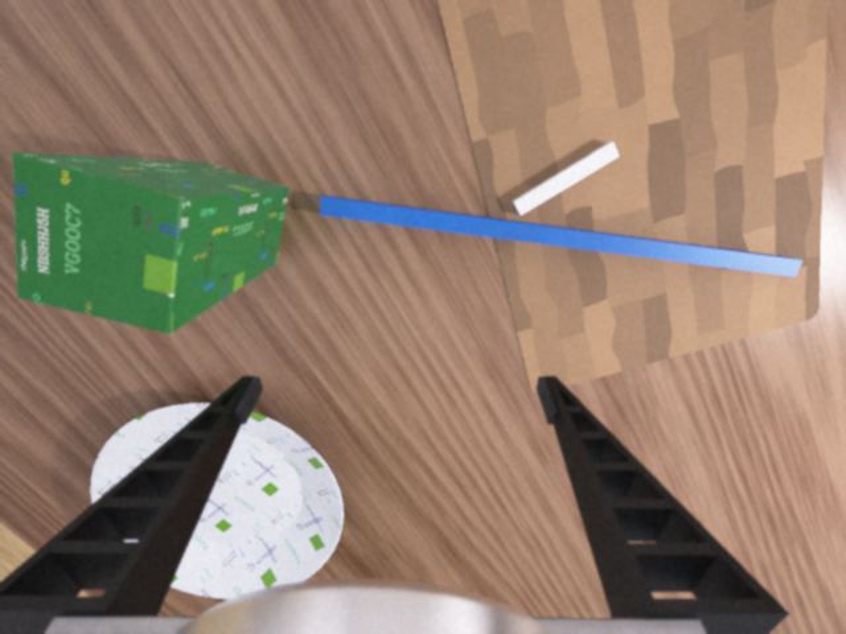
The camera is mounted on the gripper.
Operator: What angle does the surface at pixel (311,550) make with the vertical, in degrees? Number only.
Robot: 60
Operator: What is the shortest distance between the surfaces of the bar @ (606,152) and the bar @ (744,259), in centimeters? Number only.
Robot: 0.4
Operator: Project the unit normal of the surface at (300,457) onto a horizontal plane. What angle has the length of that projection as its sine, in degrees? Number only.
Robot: 30
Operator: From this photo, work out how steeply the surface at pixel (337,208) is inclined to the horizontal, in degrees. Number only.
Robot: 0
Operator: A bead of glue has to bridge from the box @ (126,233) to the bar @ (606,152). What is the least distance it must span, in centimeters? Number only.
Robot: 13.3
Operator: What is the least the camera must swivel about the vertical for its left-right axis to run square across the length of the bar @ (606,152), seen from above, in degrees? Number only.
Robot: 63
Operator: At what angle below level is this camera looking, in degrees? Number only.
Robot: 71
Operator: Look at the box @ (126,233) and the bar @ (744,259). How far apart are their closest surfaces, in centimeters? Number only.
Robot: 2.1
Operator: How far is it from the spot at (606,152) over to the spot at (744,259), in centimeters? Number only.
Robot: 11.3
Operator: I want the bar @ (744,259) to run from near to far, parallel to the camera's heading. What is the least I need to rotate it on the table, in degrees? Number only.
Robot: 78
